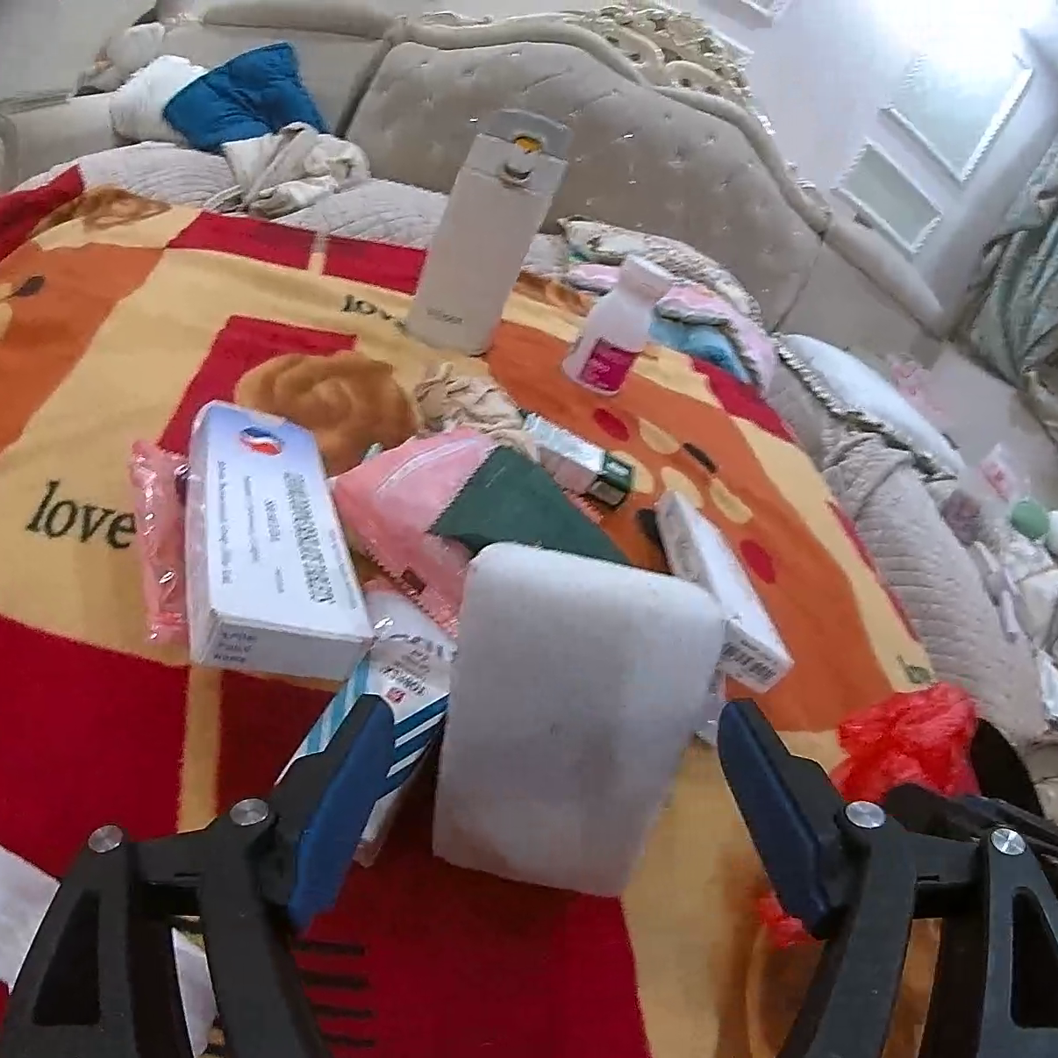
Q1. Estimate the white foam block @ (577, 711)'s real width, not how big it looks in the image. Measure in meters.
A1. Approximately 0.056 meters.

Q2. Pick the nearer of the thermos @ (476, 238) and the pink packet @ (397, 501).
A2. The pink packet is closest.

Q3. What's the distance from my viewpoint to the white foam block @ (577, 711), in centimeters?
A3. About 11.8 centimeters.

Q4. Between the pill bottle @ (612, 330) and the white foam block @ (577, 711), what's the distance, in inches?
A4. Close to 12.7 inches.

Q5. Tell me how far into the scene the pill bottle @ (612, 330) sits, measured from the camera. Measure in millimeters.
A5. Around 362 millimeters.

